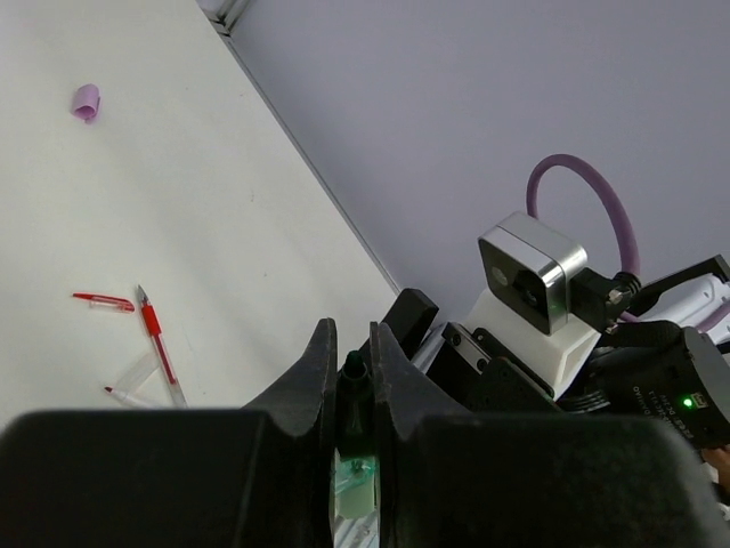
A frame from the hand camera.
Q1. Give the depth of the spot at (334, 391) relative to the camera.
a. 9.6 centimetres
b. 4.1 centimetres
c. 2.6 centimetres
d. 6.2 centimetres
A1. a. 9.6 centimetres

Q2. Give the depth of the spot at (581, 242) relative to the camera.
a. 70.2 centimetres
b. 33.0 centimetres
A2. a. 70.2 centimetres

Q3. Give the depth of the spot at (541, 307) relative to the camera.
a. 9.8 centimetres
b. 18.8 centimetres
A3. b. 18.8 centimetres

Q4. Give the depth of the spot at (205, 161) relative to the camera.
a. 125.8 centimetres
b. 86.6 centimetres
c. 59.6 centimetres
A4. c. 59.6 centimetres

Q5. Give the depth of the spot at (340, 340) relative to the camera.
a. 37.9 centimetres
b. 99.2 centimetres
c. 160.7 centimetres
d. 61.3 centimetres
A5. d. 61.3 centimetres

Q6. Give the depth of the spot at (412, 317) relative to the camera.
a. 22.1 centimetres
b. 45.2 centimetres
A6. a. 22.1 centimetres

